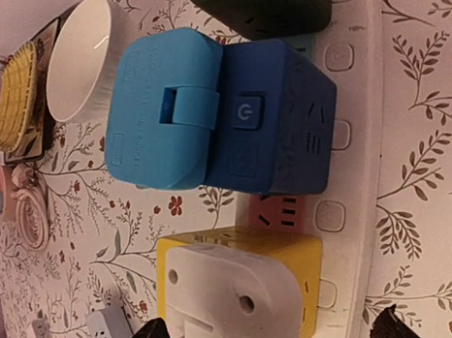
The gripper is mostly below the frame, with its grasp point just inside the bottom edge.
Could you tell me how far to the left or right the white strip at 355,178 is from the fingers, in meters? 0.04 meters right
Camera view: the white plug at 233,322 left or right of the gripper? Left
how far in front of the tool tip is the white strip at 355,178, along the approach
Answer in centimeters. Approximately 8 centimeters
